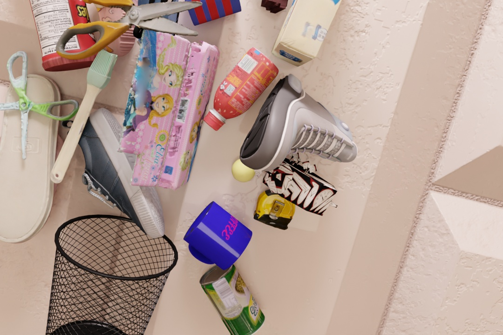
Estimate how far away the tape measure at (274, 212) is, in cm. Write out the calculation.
Edges: (256, 202), (292, 217)
True span ≈ 6.5 cm
Span in pixels = √((292 - 256)² + (217 - 202)²) = 39 px
Focal length ≈ 430 px
Depth = focal length · true span / span in pixels = 430 · 6.5 / 39 = 71.7 cm
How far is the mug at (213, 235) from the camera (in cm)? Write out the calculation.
Edges: (195, 219), (240, 255)
True span ≈ 9.7 cm
Span in pixels = √((240 - 195)² + (255 - 219)²) = 58 px
Depth = focal length · true span / span in pixels = 430 · 9.7 / 58 = 71.9 cm
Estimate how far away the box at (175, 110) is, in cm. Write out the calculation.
Edges: (180, 36), (146, 186)
True span ≈ 22.9 cm
Span in pixels = √((180 - 146)² + (186 - 36)²) = 154 px
Depth = focal length · true span / span in pixels = 430 · 22.9 / 154 = 63.9 cm
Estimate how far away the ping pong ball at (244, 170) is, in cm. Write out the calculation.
Edges: (232, 164), (252, 178)
True span ≈ 4.0 cm
Span in pixels = √((252 - 232)² + (178 - 164)²) = 24 px
Depth = focal length · true span / span in pixels = 430 · 4.0 / 24 = 71.7 cm
